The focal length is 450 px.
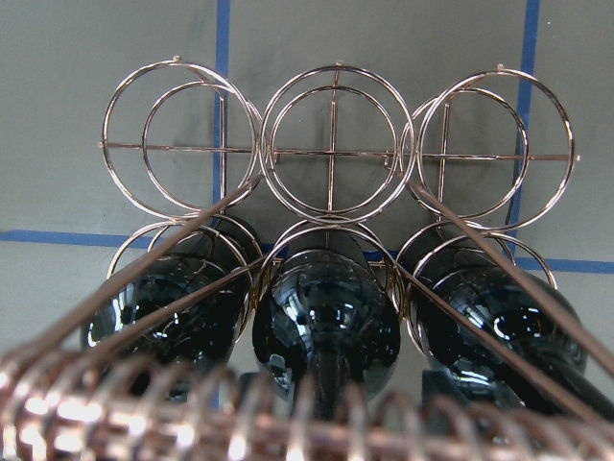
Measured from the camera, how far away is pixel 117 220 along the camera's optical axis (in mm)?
371

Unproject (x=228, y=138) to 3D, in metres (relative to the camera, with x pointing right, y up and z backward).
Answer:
(-0.064, 0.074, -0.359)

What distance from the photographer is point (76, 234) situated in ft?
1.23

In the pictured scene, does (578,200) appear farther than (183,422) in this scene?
Yes

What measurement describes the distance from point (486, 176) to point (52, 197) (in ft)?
1.17

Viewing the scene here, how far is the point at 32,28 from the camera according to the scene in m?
0.35

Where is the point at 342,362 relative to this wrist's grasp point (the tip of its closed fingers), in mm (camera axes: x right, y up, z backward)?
(1, 9, -6)

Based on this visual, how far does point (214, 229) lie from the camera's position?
0.28 metres

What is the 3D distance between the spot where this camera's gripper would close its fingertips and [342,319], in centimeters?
3.6

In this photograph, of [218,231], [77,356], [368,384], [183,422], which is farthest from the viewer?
[218,231]

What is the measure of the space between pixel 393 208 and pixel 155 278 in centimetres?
21.0

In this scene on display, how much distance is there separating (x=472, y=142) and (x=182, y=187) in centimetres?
23.6

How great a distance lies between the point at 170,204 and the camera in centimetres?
36.8

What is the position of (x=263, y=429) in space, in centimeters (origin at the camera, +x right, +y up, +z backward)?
(-1.2, -5.3, -11.8)

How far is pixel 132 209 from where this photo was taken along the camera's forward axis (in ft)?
1.21

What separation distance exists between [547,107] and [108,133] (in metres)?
0.35

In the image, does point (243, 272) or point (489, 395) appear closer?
point (489, 395)

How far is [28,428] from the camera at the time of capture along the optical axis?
0.12 meters

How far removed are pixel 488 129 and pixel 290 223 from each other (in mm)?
174

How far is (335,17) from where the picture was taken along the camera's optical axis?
0.34 meters

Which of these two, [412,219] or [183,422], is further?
[412,219]

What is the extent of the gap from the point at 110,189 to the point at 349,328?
0.27 m

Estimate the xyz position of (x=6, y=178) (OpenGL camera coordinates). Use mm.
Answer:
(-252, 44, -369)

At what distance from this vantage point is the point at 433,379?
14.7 cm

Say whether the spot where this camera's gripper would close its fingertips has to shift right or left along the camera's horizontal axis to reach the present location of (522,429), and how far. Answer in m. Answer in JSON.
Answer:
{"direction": "right", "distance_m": 0.044}

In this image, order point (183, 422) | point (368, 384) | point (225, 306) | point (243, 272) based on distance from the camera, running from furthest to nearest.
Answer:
point (243, 272) > point (225, 306) > point (368, 384) > point (183, 422)

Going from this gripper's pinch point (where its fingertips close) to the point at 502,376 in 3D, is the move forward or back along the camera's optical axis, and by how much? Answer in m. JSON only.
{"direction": "forward", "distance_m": 0.025}
